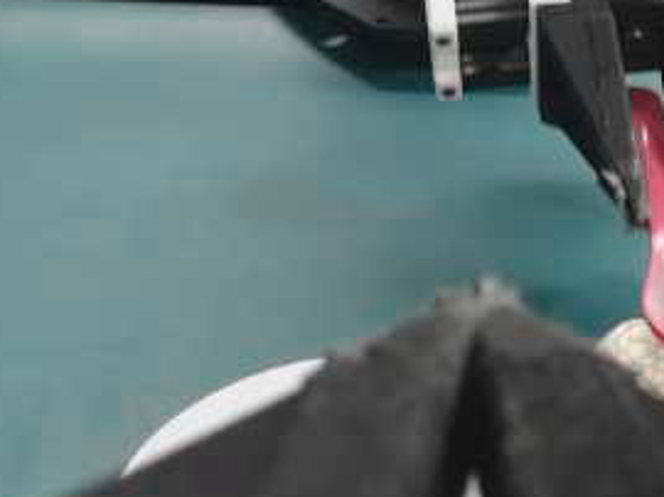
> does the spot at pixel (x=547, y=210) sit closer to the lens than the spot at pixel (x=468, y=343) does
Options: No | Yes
No
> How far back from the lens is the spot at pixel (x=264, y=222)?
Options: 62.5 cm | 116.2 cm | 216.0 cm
62.5 cm
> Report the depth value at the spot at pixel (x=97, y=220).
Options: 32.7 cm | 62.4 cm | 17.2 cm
62.4 cm
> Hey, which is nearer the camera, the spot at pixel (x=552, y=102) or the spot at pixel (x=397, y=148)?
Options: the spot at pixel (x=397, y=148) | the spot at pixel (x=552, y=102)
the spot at pixel (x=552, y=102)
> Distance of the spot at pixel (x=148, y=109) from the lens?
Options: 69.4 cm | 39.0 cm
69.4 cm
